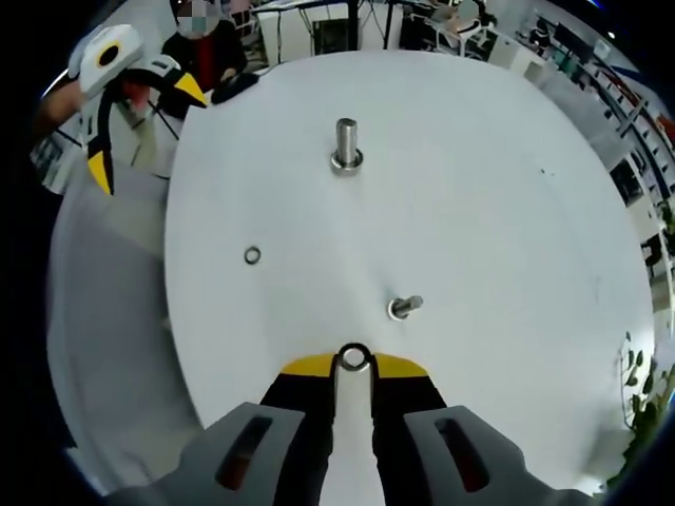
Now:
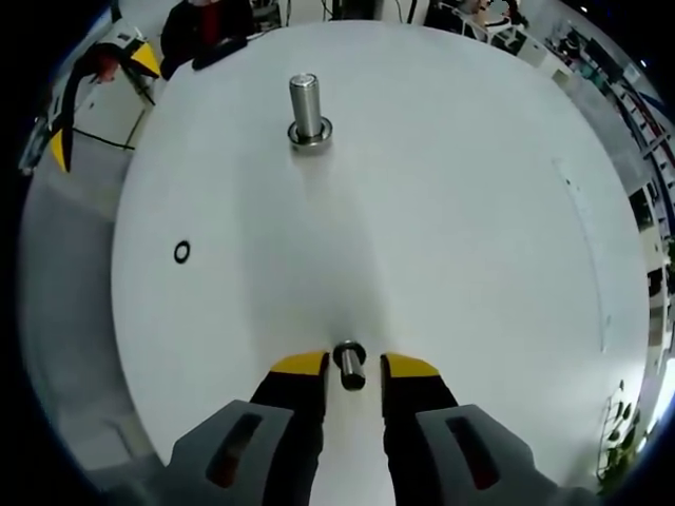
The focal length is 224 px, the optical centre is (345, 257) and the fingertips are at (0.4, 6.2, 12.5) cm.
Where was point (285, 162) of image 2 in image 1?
[327, 183]
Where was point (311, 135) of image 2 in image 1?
[348, 162]
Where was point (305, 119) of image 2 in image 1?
[345, 149]
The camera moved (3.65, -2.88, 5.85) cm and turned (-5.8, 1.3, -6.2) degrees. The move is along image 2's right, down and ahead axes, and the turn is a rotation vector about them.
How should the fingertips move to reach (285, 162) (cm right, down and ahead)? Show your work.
In image 1: (327, 183)
Lens distortion: too large to triangulate
Depth by eye: about 16.6 cm
Right of the camera: about -4.9 cm
Down from the camera: about -7.7 cm
From the fingertips = (right, down, depth) - fingertips = (-4.9, -7.7, 16.6) - (0.4, 6.2, 12.5) = (-5.3, -13.9, 4.1) cm
Would the fingertips close on that exact spot? no
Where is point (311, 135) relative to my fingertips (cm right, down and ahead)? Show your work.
In image 1: (348, 162)
Lens distortion: too large to triangulate
Depth by eye: about 15.0 cm
Right of the camera: about -2.5 cm
Down from the camera: about -9.2 cm
From the fingertips = (right, down, depth) - fingertips = (-2.5, -9.2, 15.0) - (0.4, 6.2, 12.5) = (-2.9, -15.4, 2.5) cm
Would the fingertips close on that exact spot? no
